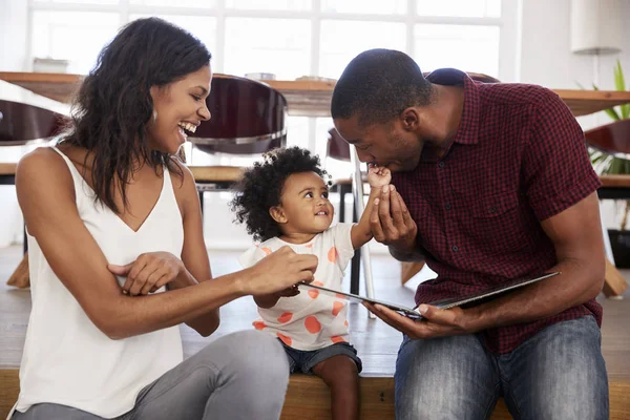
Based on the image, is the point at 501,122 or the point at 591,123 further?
the point at 591,123

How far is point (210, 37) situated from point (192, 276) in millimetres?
5238

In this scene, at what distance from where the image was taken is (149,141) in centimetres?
139

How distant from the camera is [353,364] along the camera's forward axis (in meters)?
1.68

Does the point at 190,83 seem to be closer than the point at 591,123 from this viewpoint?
Yes

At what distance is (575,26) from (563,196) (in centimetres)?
488

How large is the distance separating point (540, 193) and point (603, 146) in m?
2.86

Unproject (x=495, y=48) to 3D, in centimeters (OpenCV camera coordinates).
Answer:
(161, -144, 638)

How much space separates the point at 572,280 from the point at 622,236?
4128mm

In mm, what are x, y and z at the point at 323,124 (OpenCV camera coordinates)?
(81, -773, 6430)

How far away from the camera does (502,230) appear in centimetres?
147

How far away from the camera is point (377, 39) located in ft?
20.9

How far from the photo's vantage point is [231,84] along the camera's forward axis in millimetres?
2814

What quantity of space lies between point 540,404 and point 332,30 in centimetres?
544

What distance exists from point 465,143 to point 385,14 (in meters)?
5.10

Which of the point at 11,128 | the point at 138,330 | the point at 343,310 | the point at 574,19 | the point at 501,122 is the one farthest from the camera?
the point at 574,19

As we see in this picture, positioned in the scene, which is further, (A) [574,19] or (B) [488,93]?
(A) [574,19]

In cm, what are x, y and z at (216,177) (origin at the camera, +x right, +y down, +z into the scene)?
(-37, -12, 271)

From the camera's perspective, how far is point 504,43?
6328 mm

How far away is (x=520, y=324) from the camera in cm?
142

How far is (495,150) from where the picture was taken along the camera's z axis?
1457 millimetres

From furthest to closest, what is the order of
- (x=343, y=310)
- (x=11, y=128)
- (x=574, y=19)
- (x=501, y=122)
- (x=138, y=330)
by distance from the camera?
(x=574, y=19) > (x=11, y=128) > (x=343, y=310) > (x=501, y=122) > (x=138, y=330)

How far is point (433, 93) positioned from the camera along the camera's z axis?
151cm
